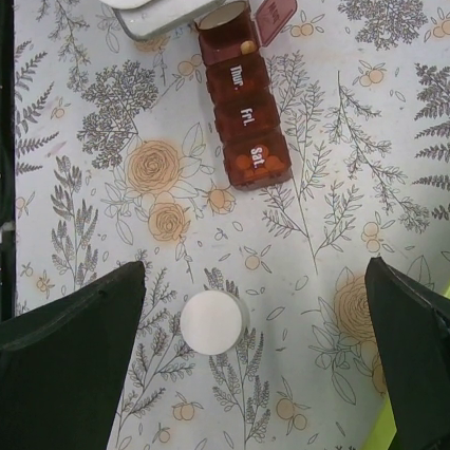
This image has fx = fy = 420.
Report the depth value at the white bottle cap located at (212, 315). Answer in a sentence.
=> The white bottle cap located at (212, 315) appears at a camera distance of 25.0 centimetres.
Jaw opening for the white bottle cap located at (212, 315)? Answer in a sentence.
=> A grasp on the white bottle cap located at (212, 315) requires a jaw opening of about 4.0 centimetres.
